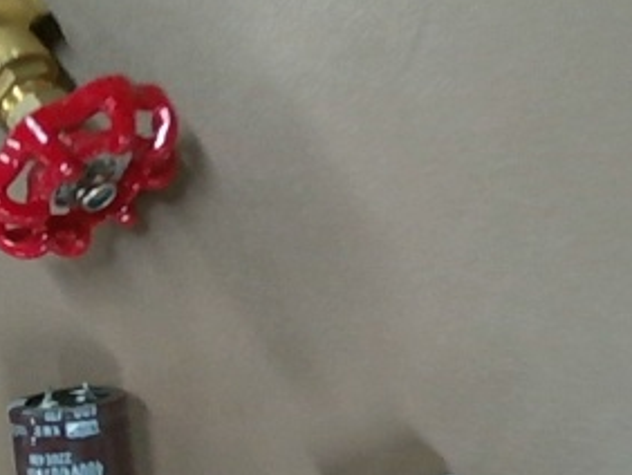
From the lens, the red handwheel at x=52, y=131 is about 177 millimeters away.
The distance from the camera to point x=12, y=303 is 227 millimeters.
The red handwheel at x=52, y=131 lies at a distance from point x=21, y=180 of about 17 millimeters.
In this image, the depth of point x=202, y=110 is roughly 221 millimeters.
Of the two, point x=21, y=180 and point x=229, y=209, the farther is point x=229, y=209.
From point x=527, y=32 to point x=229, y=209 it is 83 millimeters.
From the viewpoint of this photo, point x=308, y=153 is 219 millimeters away.
